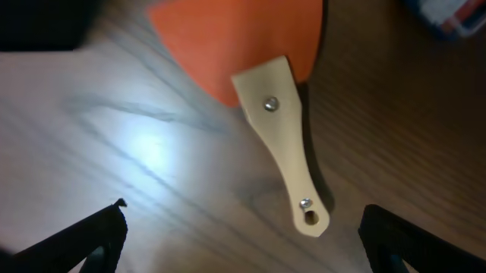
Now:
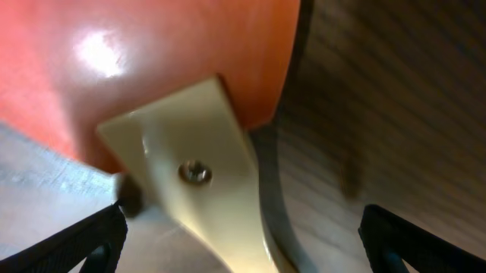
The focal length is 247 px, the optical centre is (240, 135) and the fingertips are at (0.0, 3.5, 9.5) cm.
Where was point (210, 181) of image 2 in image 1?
[278, 111]
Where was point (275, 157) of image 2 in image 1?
[308, 99]
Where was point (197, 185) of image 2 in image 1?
[271, 114]
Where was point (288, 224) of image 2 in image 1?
[315, 158]
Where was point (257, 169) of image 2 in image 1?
[300, 105]
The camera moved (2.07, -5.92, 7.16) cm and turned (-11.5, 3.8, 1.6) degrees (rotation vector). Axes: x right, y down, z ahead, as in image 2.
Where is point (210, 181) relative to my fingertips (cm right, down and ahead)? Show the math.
In image 1: (278, 111)
Lens distortion: small
With the camera's turn undone = (278, 111) rotated by (11.5, -3.8, -1.6) degrees = (261, 59)
Shift in y = 59 - 181 = -122 px
Pixels from centre = 59 - 135 = -76 px
Depth = (focal length * move down - pixels from centre * move ahead) / shift = (247 * (-5.92) - (-76) * 7.16) / (-122) = (-1462.24 - (-544.16)) / (-122) = -918.08 / (-122) = 7.5 cm
Right of the camera = (x - centre x) * depth / focal length = (210 - 240) * 7.5 / 247 = -0.9 cm
Down from the camera = (y - centre y) * depth / focal length = (181 - 135) * 7.5 / 247 = 1.4 cm
From the fingertips = (right, down, depth) - fingertips = (-0.9, 1.4, 7.5) - (0.0, 3.5, 9.5) = (-0.9, -2.1, -2.0) cm
Between the fingers? no
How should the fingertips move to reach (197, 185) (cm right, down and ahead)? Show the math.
In image 1: (271, 114)
Lens distortion: small
With the camera's turn undone = (271, 114) rotated by (11.5, -3.8, -1.6) degrees = (254, 62)
Shift in y = 62 - 185 = -123 px
Pixels from centre = 62 - 135 = -73 px
Depth = (focal length * move down - pixels from centre * move ahead) / shift = (247 * (-5.92) - (-73) * 7.16) / (-123) = (-1462.24 - (-522.68)) / (-123) = -939.56 / (-123) = 7.6 cm
Right of the camera = (x - centre x) * depth / focal length = (197 - 240) * 7.6 / 247 = -1.3 cm
Down from the camera = (y - centre y) * depth / focal length = (185 - 135) * 7.6 / 247 = 1.5 cm
From the fingertips = (right, down, depth) - fingertips = (-1.3, 1.5, 7.6) - (0.0, 3.5, 9.5) = (-1.3, -2.0, -1.9) cm
Between the fingers? no
